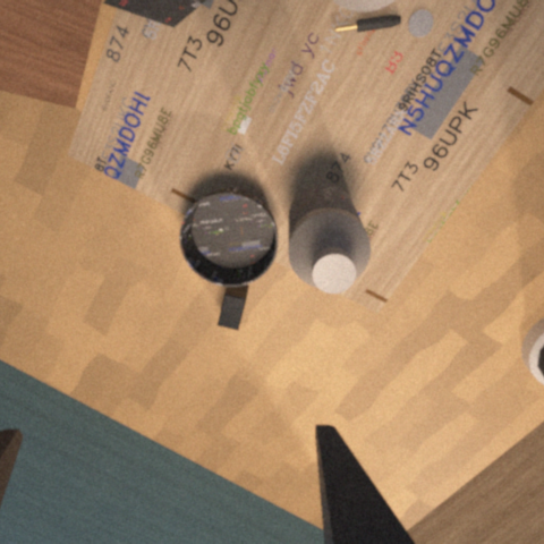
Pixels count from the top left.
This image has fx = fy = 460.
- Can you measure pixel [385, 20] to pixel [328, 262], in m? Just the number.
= 0.207
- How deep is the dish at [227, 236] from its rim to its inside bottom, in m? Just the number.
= 0.033
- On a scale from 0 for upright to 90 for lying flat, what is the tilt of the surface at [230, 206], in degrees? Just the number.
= 90
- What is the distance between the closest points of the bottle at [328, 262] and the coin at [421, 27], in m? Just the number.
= 0.137
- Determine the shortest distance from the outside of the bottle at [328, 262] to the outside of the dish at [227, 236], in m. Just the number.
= 0.010
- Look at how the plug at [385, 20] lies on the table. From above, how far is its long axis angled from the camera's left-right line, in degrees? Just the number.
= 7
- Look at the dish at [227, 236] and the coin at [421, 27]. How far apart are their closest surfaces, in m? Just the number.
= 0.184
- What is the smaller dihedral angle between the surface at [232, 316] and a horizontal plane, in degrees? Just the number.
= 0
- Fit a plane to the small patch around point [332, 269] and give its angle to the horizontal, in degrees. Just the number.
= 0
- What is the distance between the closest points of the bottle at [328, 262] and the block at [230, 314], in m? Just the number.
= 0.072
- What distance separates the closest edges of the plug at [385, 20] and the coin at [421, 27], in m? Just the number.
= 0.007
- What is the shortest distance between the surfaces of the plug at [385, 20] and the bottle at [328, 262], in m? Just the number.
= 0.126
